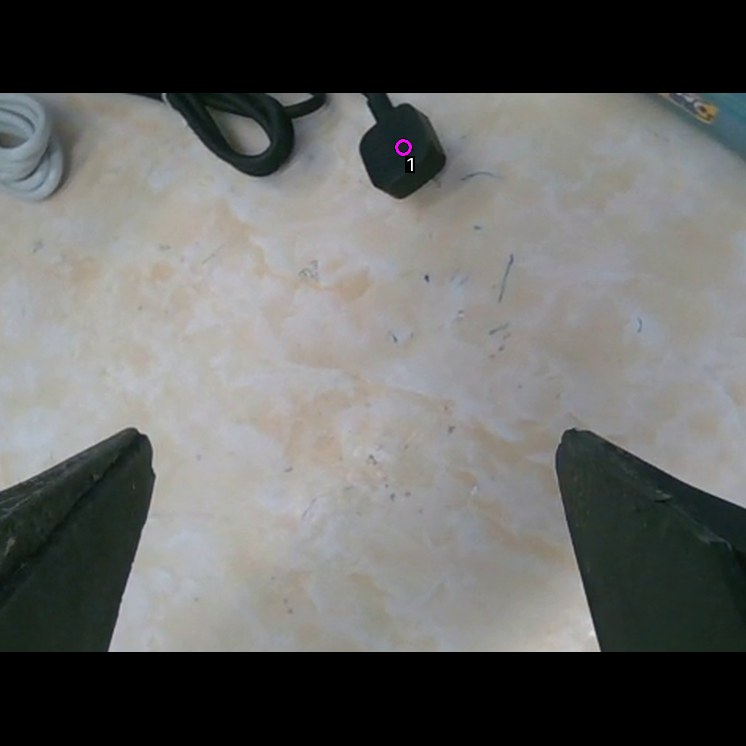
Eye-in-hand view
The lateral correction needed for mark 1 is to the right.
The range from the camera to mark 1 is 31.7 cm.
